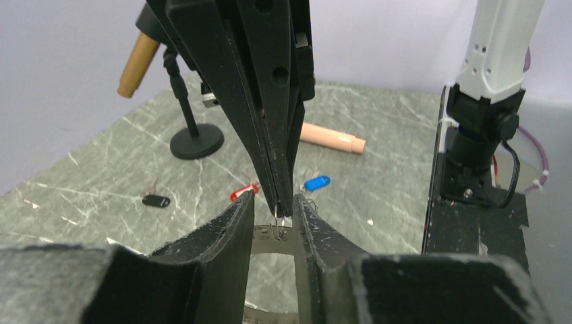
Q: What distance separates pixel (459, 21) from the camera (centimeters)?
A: ~61.5 centimeters.
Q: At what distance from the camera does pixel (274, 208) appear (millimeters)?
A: ~170 millimeters.
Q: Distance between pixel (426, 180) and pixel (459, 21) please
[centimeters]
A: ~38.2 centimeters.
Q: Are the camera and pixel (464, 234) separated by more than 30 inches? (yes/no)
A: No.
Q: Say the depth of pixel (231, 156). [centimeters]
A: ~56.9 centimeters.
